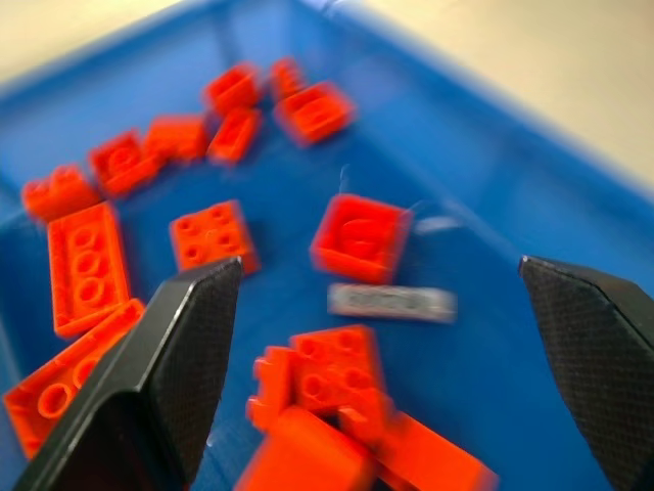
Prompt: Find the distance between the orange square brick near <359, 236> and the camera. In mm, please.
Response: It's about 180 mm away.

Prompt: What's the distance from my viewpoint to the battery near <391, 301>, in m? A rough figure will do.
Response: Around 0.17 m.

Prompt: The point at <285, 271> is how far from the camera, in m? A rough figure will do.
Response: Looks like 0.18 m.

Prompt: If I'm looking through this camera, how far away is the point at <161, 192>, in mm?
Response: 214 mm, roughly.

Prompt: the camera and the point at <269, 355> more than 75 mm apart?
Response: yes

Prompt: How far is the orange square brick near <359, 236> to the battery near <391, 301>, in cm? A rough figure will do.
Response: My estimate is 3 cm.

